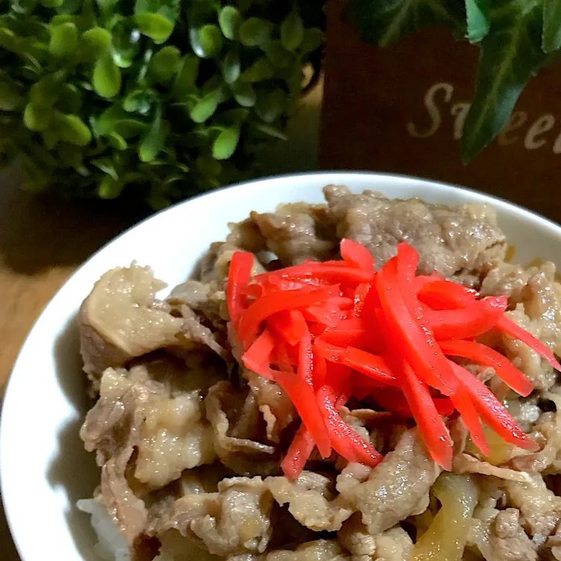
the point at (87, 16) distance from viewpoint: 12 inches.
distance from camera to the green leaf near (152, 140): 13 inches.
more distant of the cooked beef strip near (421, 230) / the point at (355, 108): The point at (355, 108).
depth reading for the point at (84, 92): 13 inches.
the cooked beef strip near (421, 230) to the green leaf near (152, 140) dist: 4 inches.
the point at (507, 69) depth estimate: 12 inches.
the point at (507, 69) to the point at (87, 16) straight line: 5 inches.
